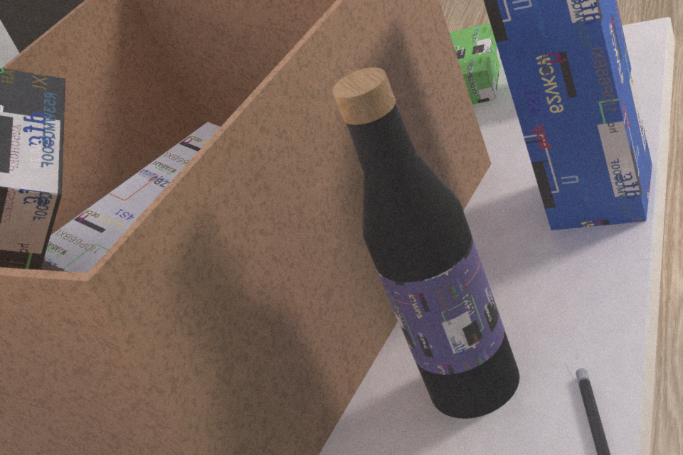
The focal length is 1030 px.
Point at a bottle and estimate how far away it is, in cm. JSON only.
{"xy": [426, 258], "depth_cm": 58.1}
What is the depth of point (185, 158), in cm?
86.7
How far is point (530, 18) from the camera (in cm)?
67.1
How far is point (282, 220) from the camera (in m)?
0.634
